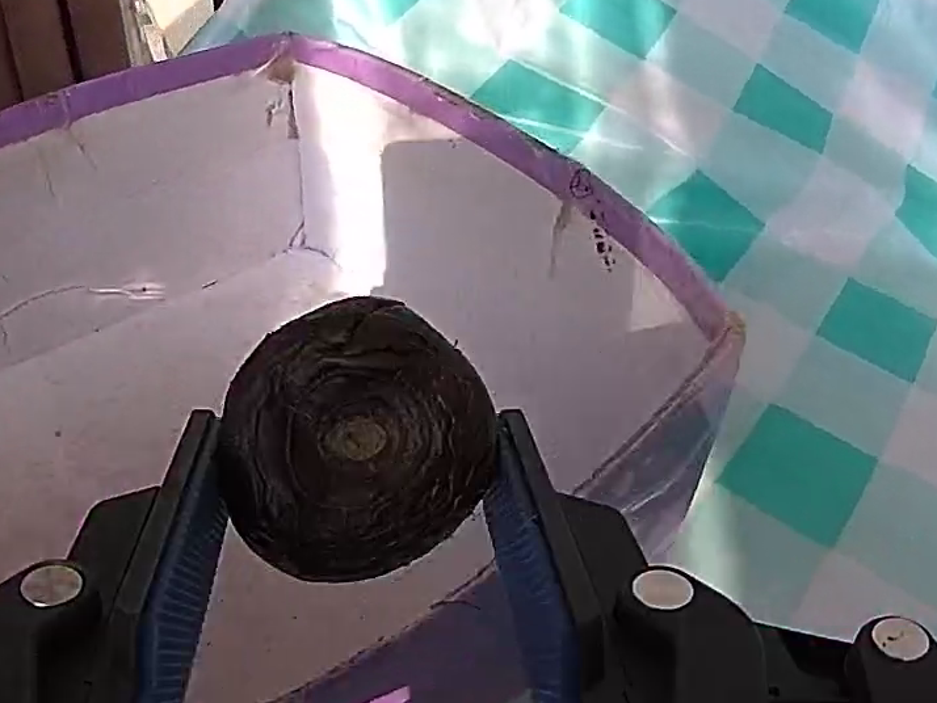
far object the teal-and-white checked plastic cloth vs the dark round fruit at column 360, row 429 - The teal-and-white checked plastic cloth.
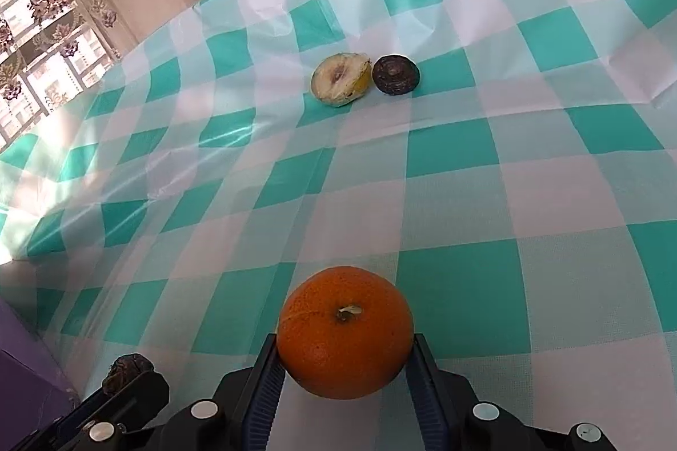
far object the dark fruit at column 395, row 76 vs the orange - The dark fruit.
